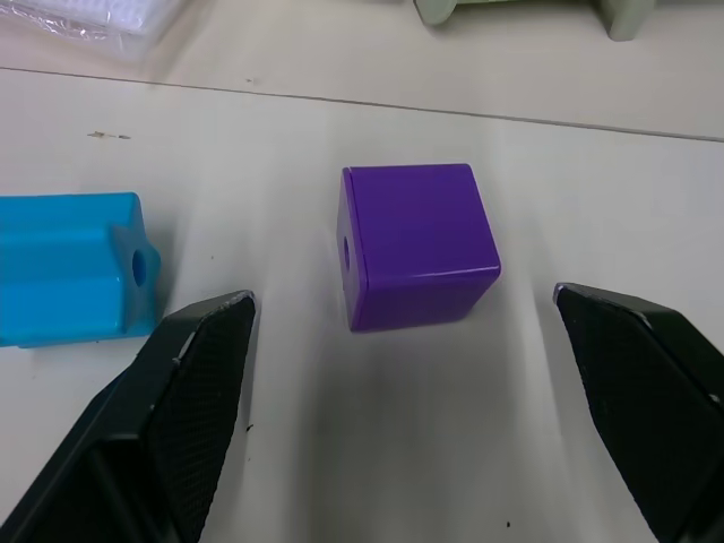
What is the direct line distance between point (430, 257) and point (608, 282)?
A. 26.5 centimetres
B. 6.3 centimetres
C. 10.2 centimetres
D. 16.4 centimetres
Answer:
B. 6.3 centimetres
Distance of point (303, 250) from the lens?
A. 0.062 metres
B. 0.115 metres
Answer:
B. 0.115 metres
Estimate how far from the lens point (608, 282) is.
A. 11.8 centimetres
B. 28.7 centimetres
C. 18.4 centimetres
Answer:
A. 11.8 centimetres
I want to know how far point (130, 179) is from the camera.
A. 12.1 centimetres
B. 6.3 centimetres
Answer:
A. 12.1 centimetres
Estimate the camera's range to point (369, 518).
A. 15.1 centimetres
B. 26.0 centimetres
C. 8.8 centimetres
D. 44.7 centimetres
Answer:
C. 8.8 centimetres
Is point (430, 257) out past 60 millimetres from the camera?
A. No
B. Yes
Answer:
B. Yes
